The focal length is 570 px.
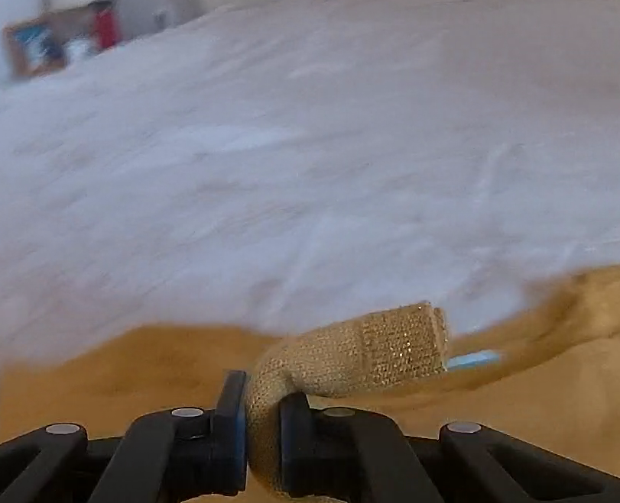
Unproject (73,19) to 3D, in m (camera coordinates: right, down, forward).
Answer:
(-0.617, -0.621, 1.331)

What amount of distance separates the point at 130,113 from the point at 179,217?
0.286 metres

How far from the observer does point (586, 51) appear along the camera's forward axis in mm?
726

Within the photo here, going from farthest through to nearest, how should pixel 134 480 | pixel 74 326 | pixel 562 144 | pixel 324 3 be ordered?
pixel 324 3, pixel 562 144, pixel 74 326, pixel 134 480

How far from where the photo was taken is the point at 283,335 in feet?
0.850

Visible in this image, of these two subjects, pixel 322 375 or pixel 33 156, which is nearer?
pixel 322 375

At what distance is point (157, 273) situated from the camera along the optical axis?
30.5 cm

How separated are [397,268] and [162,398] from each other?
0.145m

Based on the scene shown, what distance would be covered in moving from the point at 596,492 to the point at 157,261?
10.92 inches

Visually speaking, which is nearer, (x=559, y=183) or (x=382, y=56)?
(x=559, y=183)

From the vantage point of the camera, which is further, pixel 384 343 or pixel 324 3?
pixel 324 3

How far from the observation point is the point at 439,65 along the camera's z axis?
727mm

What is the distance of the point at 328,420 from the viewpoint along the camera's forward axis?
0.351ft

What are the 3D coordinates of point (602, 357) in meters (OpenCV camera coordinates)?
(0.132, 0.047, 0.229)

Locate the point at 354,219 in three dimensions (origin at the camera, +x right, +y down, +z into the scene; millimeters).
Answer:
(28, -20, 358)

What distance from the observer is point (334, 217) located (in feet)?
1.187

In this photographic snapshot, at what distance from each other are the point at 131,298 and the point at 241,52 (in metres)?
0.648

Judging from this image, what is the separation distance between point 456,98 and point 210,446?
57.7cm

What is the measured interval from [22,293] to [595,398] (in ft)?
0.959

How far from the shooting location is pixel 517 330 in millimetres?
255

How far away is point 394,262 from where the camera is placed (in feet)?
1.027

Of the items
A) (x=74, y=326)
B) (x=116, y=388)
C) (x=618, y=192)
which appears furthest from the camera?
(x=618, y=192)

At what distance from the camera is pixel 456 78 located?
2.208 feet
